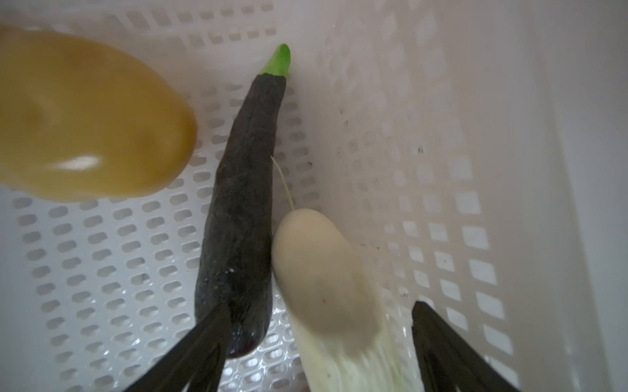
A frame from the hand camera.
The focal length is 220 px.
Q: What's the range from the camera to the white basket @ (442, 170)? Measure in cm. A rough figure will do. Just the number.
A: 9
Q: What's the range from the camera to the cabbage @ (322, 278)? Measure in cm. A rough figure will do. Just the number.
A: 10
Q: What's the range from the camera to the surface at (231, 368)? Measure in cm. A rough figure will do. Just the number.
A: 14
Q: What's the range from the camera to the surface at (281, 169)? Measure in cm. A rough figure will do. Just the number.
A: 14
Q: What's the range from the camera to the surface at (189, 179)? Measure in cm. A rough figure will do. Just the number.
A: 14
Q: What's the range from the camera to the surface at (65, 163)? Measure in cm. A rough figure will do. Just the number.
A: 9
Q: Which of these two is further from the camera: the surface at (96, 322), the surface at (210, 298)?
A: surface at (96, 322)
